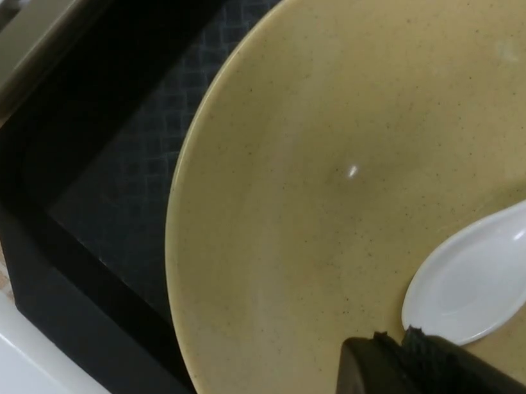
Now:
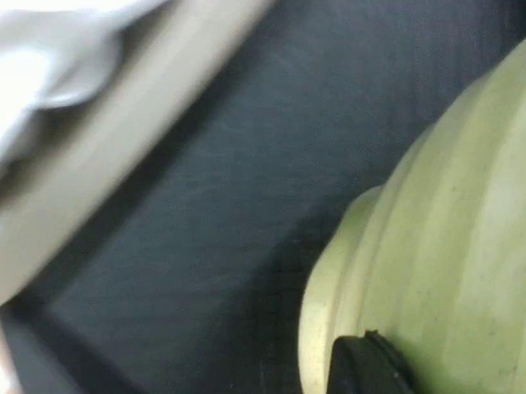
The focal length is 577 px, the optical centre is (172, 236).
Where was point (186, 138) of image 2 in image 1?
[160, 64]
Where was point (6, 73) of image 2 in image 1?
out of view
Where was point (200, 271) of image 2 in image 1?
hidden
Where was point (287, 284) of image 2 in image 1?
hidden
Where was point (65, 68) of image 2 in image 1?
out of view
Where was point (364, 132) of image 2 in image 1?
hidden
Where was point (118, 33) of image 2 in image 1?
out of view
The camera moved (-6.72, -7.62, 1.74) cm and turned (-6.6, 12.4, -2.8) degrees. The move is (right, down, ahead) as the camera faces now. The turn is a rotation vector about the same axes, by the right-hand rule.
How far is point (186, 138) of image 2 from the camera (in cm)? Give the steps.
Same point in image 1: (160, 64)
Lens distortion: small
Without the rotation = (160, 64) rotated by (6.6, -12.4, 2.8) degrees = (40, -21)
Disparity in y = -21 − 138 = -159 px
Pixels from centre = -21 − 236 = -257 px
Depth = (focal length × move down − pixels from centre × move ahead) / disparity = (577 × (-7.62) − (-257) × 1.74) / (-159) = (-4396.74 − (-447.18)) / (-159) = -3949.56 / (-159) = 24.8 cm
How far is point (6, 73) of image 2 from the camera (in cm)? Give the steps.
Same point in image 1: out of view, so can't triangulate
Estimated depth ≈ 17.0 cm
